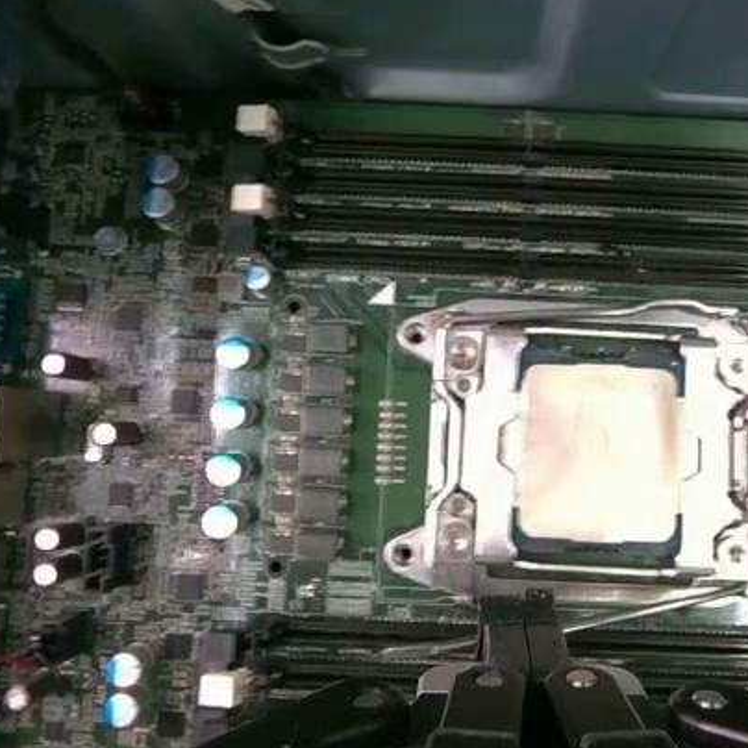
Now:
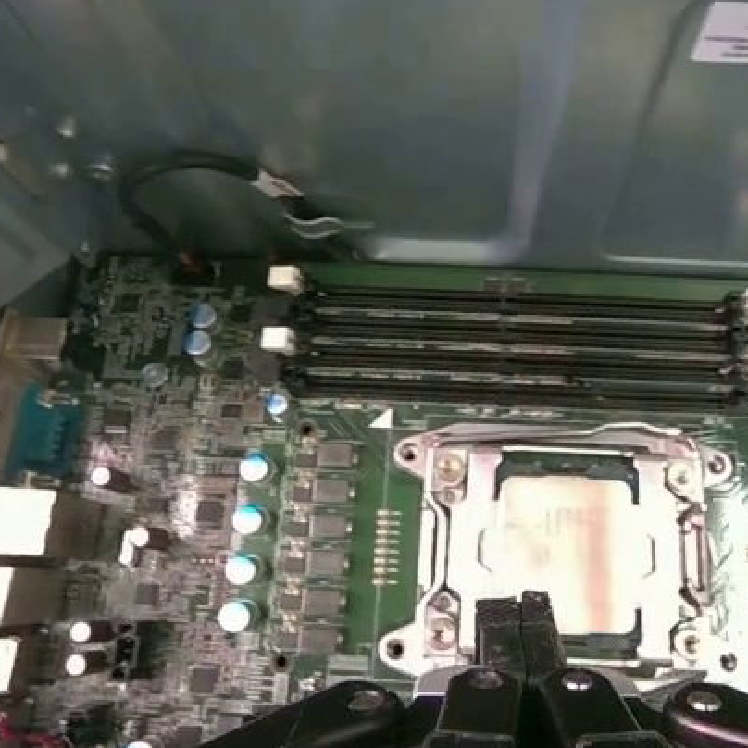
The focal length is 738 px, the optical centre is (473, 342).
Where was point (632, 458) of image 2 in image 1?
[678, 342]
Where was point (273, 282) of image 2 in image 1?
[243, 126]
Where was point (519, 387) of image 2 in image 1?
[545, 257]
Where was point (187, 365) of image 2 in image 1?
[149, 230]
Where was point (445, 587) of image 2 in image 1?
[458, 489]
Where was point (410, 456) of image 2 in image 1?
[416, 338]
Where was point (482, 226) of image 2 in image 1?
[505, 56]
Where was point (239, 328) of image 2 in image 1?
[209, 184]
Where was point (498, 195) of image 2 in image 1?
[528, 10]
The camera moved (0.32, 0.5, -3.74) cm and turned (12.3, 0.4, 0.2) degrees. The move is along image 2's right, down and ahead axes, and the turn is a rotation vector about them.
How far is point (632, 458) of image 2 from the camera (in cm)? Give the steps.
Same point in image 1: (678, 342)
Lens distortion: small
With the camera's turn undone = (678, 342) rotated by (-12.3, -0.4, -0.2) degrees = (677, 502)
Parallax in x = 677 - 632 = 45 px
Pixels from centre = 677 - 473 = 204 px
Depth = (focal length · move right - pixels from centre · move ahead) / parallax = (738 · 0.32 - 204 · (-3.74)) / 45 = (236.16 - (-762.96)) / 45 = 999.12 / 45 = 22.2 cm
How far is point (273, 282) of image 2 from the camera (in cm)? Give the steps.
Same point in image 1: (243, 126)
Lens distortion: small
With the camera's turn undone = (243, 126) rotated by (-12.3, -0.4, -0.2) degrees = (246, 291)
Parallax in x = 246 - 273 = -27 px
Pixels from centre = 246 - 473 = -227 px
Depth = (focal length · move right - pixels from centre · move ahead) / parallax = (738 · 0.32 - (-227) · (-3.74)) / (-27) = (236.16 - 848.98) / (-27) = -612.82 / (-27) = 22.7 cm
